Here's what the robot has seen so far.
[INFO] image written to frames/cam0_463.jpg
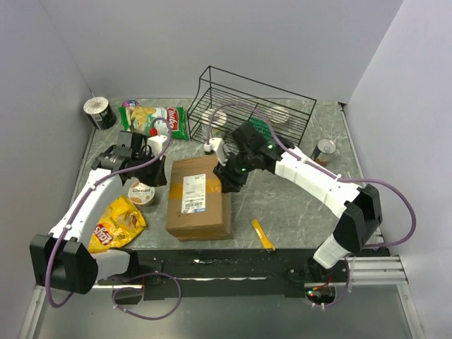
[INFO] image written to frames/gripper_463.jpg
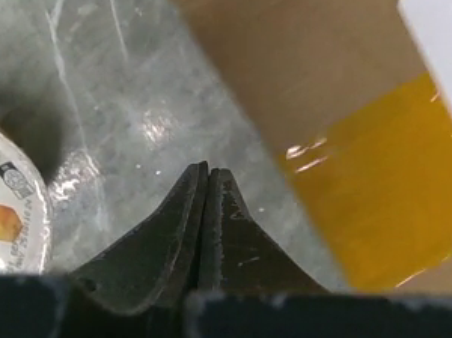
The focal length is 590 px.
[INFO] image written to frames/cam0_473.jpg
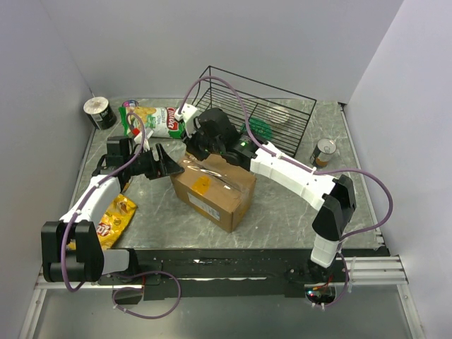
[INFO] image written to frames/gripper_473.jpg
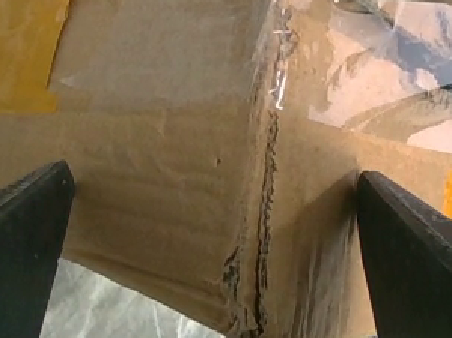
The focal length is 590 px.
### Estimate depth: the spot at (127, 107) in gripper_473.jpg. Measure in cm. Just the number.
15.1

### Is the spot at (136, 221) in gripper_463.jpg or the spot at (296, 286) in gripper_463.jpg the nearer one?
spot at (296, 286) in gripper_463.jpg

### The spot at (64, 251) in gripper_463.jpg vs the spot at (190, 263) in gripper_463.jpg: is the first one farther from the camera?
yes

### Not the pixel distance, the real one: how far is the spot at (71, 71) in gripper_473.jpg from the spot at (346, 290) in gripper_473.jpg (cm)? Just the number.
9.8

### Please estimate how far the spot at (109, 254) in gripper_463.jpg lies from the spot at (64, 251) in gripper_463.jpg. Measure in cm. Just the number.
22.2

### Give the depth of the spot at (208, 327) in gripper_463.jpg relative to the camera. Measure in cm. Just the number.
3.4

